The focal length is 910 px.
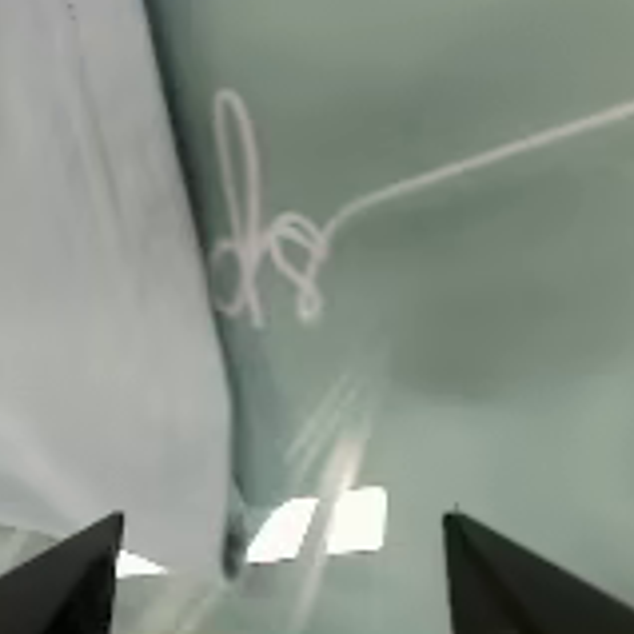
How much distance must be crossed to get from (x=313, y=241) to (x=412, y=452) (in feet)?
0.177

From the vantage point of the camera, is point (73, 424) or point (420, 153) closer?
point (420, 153)

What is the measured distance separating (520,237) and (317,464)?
0.256 ft

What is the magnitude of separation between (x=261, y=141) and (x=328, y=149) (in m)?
0.015

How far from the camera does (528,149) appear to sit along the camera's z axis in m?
0.165

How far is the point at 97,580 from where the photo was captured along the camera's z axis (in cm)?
17.0

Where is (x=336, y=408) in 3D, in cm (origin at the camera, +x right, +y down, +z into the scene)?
(0.5, 2.1, 20.9)

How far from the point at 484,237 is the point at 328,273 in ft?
0.113

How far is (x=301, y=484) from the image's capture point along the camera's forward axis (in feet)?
0.736

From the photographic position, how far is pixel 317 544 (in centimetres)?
23.2

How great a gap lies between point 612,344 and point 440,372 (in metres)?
0.035

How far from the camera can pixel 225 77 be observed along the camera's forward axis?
181 mm

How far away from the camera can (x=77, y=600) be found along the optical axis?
158 millimetres

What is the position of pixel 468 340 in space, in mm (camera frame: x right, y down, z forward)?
(31, 5, 187)

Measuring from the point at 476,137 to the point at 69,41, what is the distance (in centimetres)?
8.7

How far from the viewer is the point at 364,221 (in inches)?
7.24

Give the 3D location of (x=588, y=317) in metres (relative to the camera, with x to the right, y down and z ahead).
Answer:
(0.051, 0.000, 0.175)

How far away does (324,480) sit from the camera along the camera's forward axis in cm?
22.0

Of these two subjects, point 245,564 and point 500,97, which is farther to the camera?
point 245,564

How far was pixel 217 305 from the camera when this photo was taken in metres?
0.208
